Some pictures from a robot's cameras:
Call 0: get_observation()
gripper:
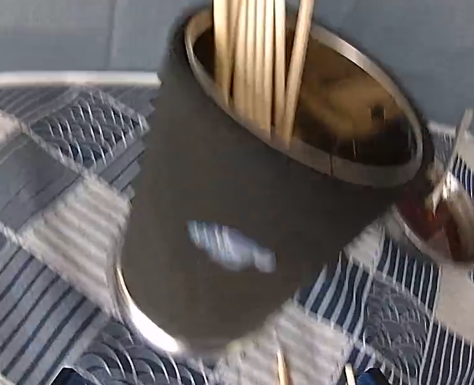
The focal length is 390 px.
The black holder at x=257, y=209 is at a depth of 12 cm.
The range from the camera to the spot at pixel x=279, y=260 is 14 cm.
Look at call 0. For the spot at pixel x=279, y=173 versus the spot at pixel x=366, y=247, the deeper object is the spot at pixel x=366, y=247.
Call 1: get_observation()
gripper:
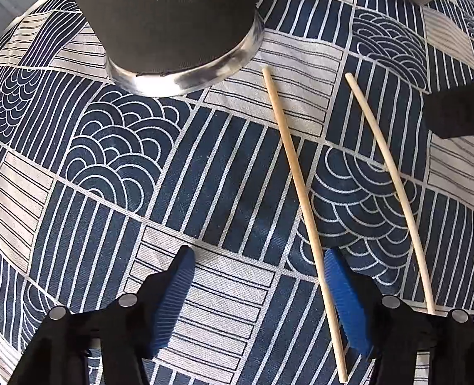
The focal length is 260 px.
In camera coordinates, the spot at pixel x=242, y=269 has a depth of 12 cm.
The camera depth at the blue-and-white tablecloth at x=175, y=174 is 13 cm.
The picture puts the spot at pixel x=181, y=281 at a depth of 10 cm.
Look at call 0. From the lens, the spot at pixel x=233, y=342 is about 22 cm away.
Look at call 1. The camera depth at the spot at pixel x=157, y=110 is 14 cm.
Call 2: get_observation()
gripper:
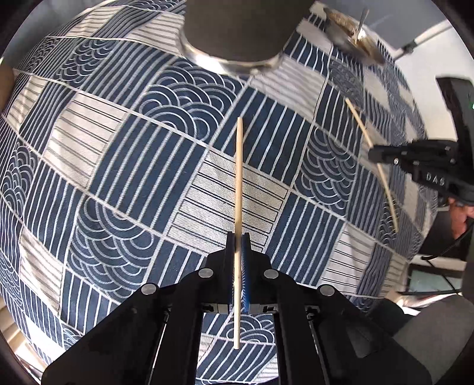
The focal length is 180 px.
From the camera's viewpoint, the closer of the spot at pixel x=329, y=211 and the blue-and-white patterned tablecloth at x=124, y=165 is the blue-and-white patterned tablecloth at x=124, y=165.
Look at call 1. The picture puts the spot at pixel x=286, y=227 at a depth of 13 cm.
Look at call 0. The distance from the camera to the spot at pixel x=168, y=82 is 12 cm.
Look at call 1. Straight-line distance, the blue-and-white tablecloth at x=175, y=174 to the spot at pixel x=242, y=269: 6 cm.
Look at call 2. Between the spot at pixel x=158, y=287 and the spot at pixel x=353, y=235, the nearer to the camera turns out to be the spot at pixel x=158, y=287.
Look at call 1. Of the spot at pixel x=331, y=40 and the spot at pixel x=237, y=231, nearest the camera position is the spot at pixel x=237, y=231.
